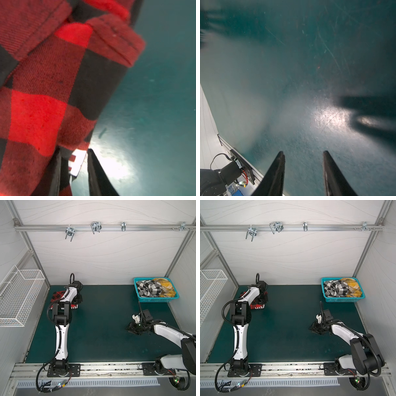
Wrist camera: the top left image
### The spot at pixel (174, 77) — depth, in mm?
107 mm.

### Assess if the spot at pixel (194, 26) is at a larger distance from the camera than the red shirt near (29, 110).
Yes.

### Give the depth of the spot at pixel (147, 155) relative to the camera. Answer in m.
0.123 m.

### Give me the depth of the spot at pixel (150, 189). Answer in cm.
13.4 cm.

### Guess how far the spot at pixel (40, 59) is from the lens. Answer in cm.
6.6 cm.

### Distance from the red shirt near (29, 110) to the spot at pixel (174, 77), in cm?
12.0 cm.

